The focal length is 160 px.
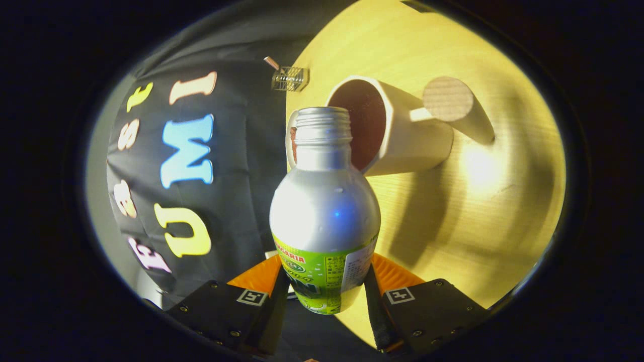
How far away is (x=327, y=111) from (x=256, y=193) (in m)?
0.722

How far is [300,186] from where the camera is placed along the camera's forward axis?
0.258 ft

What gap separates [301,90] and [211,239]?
2.750ft

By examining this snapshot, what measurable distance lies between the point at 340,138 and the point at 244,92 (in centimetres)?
85.9

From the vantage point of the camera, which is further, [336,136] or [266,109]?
[266,109]

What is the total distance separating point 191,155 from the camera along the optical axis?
55.9cm

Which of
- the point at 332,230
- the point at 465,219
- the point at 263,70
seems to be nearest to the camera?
the point at 332,230

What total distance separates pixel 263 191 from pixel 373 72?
688 millimetres

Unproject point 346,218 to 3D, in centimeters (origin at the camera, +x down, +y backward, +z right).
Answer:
(1.6, -7.4, 0.9)

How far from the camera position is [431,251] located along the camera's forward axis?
188mm

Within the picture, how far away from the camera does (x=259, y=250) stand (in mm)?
735

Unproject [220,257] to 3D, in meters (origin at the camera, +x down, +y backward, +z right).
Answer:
(0.413, -0.642, -0.549)

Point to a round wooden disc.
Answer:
(447, 99)

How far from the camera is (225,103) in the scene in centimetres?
58.7

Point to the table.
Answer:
(483, 211)

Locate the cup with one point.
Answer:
(402, 136)

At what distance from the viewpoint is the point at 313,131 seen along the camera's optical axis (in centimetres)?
7.4

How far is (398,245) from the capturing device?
0.240 m

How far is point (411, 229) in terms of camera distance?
0.217 metres

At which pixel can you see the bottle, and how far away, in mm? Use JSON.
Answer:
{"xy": [324, 211], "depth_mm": 73}

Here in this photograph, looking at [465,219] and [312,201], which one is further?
[465,219]
